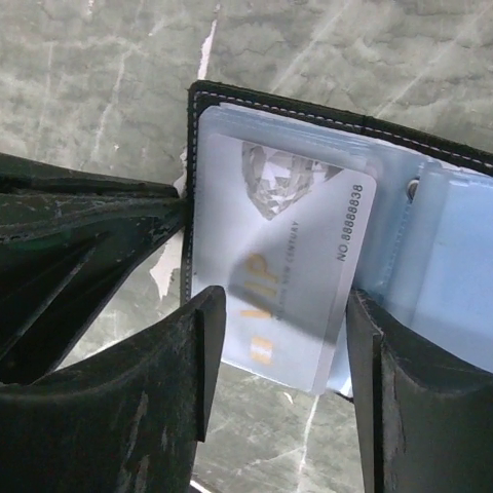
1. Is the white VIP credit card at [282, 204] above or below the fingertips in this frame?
above
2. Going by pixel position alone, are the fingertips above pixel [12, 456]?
yes
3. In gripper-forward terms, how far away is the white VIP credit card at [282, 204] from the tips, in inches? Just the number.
0.6
